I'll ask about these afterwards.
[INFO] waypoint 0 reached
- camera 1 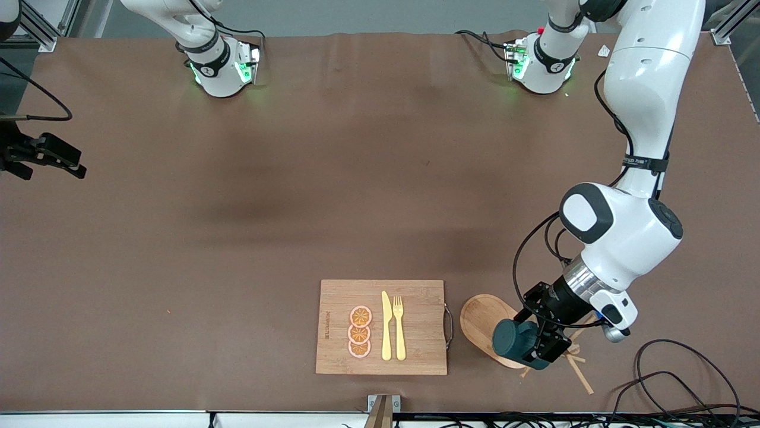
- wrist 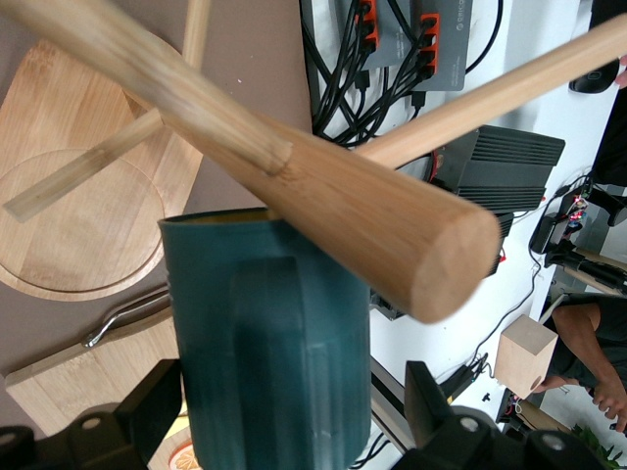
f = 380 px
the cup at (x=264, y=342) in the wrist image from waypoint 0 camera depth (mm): 107
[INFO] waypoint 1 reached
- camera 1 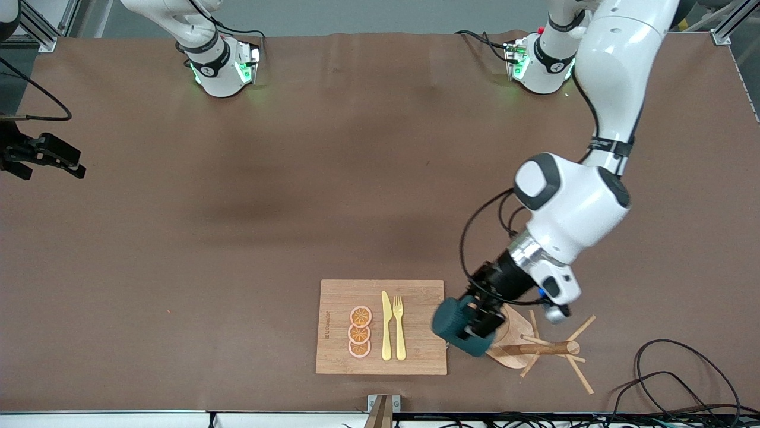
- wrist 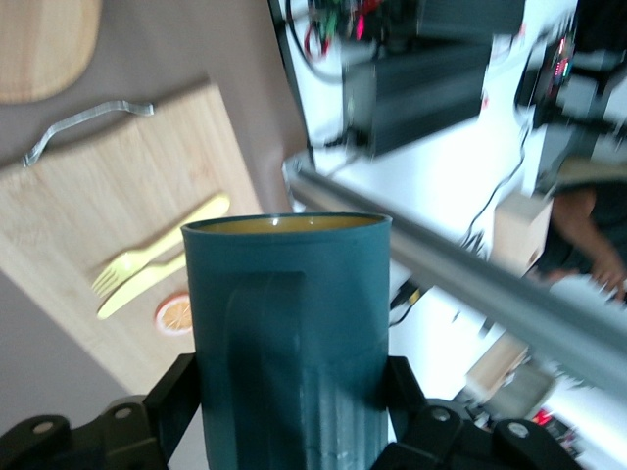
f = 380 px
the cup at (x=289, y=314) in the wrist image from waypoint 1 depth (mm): 108
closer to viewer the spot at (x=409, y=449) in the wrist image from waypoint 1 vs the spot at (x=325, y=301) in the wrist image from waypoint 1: spot at (x=409, y=449) in the wrist image from waypoint 1
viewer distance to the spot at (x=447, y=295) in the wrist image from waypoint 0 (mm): 72
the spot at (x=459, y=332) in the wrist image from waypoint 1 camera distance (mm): 1184
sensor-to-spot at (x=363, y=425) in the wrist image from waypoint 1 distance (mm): 126
